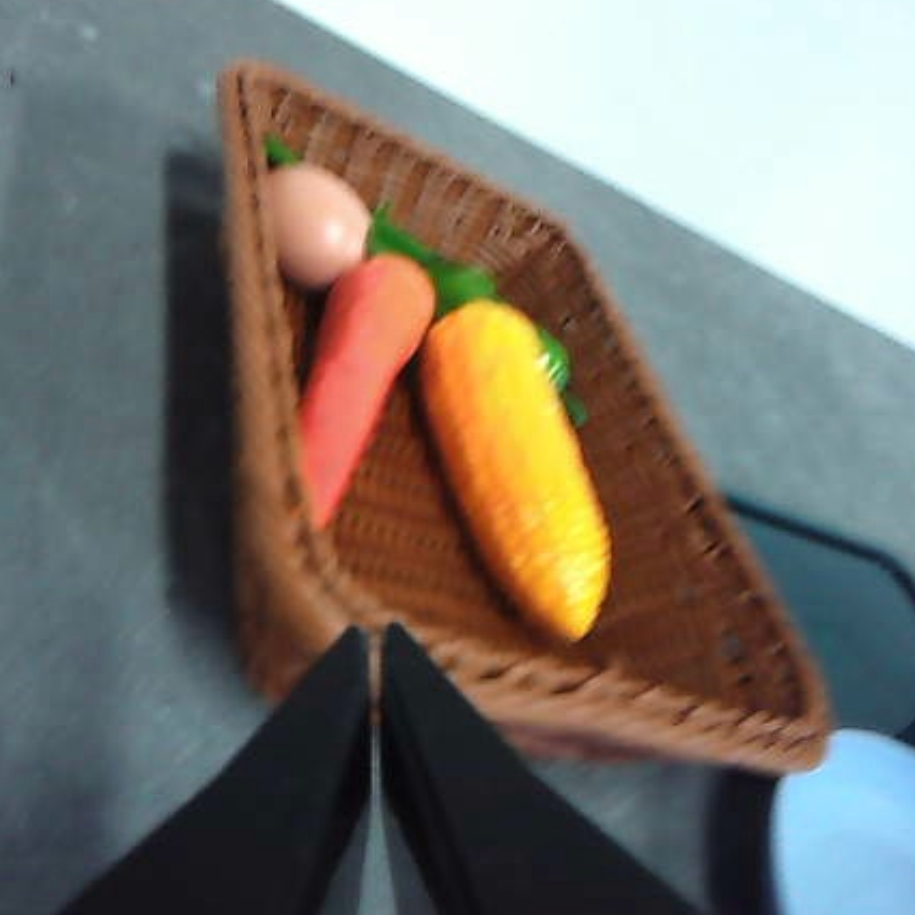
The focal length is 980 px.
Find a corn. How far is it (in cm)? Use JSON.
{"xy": [500, 427], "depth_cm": 33.8}
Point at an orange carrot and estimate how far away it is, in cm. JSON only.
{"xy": [382, 306], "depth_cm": 35.4}
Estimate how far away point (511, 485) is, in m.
0.32
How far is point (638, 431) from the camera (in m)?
0.40
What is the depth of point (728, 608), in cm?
33.1
